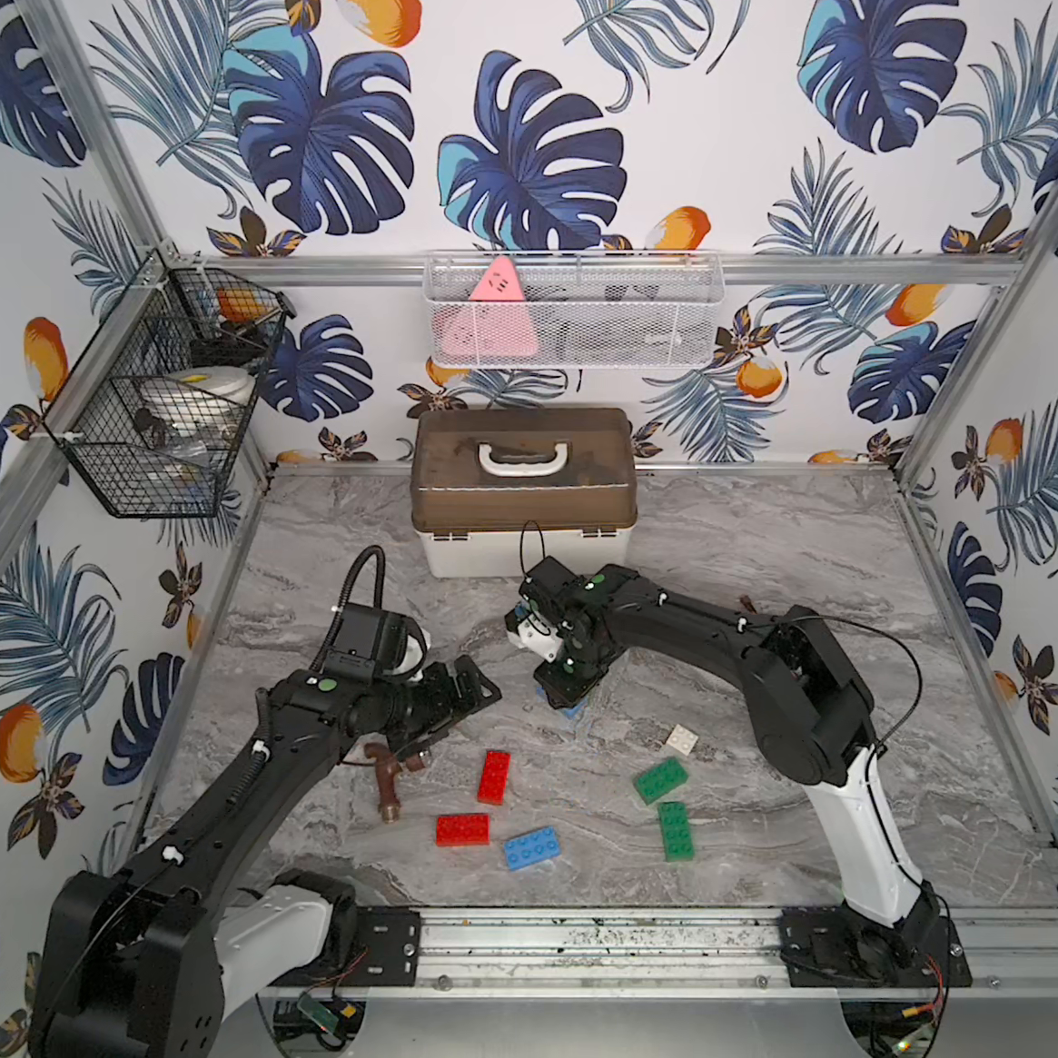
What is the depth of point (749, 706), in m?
0.565
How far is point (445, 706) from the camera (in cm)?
72.9
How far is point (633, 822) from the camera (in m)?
0.853
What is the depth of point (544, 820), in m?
0.853
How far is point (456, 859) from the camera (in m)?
0.825
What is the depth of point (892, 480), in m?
1.259
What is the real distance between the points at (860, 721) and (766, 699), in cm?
11.0
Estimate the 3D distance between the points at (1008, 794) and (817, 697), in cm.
50.6
